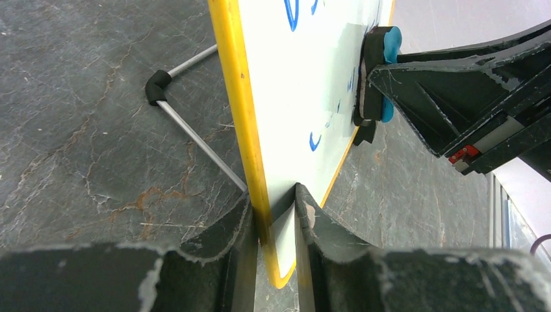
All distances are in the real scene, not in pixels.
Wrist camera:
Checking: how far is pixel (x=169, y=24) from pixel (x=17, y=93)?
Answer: 11.2 cm.
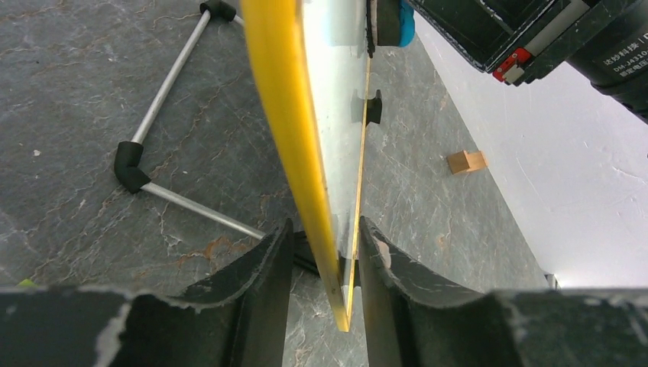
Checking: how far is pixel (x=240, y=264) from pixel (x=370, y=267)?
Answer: 3.9 cm.
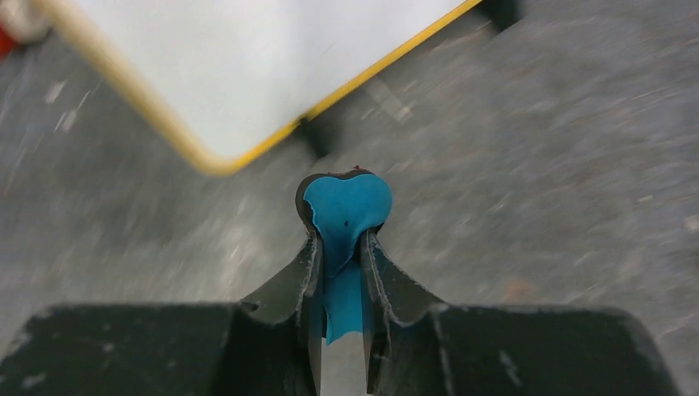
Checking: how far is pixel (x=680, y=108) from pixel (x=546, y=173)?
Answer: 10.2 cm.
